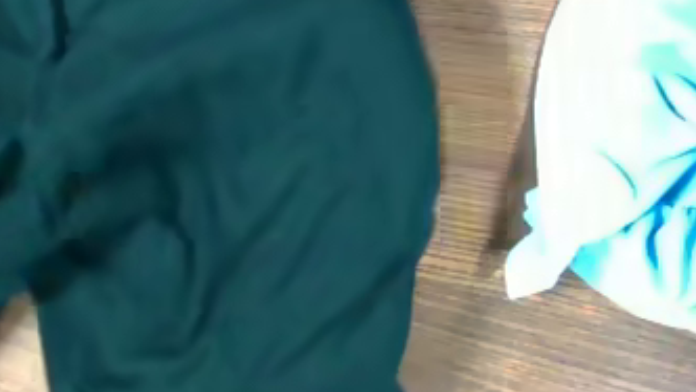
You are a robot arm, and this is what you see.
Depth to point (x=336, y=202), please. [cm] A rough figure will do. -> 30 cm
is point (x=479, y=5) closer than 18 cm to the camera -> nope
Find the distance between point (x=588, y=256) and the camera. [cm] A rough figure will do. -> 29 cm
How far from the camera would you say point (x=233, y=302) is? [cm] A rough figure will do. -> 32 cm
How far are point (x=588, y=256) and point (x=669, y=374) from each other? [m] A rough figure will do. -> 0.06 m
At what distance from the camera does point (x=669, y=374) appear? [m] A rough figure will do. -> 0.29 m
